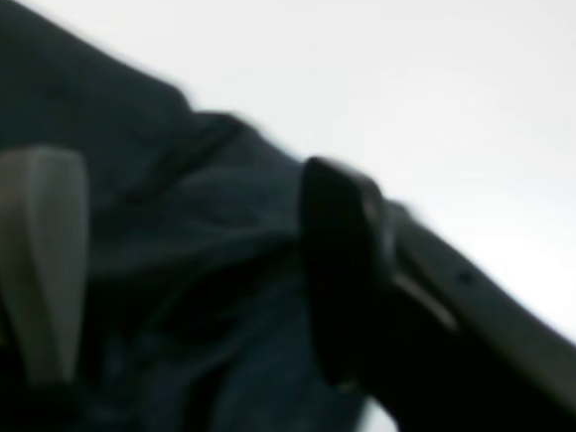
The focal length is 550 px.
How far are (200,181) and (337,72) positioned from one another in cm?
7.6

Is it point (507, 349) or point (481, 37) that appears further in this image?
point (481, 37)

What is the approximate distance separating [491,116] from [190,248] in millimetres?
132

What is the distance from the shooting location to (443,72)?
0.723ft

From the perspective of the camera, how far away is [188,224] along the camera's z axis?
0.512 feet

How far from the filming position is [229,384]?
0.150 meters

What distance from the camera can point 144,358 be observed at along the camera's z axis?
14.3 centimetres

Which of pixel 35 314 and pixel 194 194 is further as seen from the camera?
pixel 194 194

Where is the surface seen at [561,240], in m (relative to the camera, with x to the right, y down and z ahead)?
(0.097, 0.009, 0.219)

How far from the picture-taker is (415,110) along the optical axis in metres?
0.213

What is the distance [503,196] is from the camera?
215 millimetres

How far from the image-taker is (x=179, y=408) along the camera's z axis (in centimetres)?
14.4

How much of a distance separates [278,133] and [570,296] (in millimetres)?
120

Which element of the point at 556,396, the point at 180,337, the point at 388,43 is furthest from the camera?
the point at 388,43

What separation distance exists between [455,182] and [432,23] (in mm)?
63

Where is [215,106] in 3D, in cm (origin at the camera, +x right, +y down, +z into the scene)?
(-2.6, -3.8, 18.9)

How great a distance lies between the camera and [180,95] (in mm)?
171

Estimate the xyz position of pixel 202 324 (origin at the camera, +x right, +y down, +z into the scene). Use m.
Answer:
(-0.024, 0.031, 0.151)

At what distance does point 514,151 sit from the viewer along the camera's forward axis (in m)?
0.222

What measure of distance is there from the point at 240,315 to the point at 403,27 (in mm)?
131

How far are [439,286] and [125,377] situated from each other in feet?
0.315

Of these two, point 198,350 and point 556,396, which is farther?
point 198,350

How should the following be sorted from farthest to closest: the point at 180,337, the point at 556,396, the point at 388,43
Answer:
the point at 388,43 > the point at 180,337 > the point at 556,396
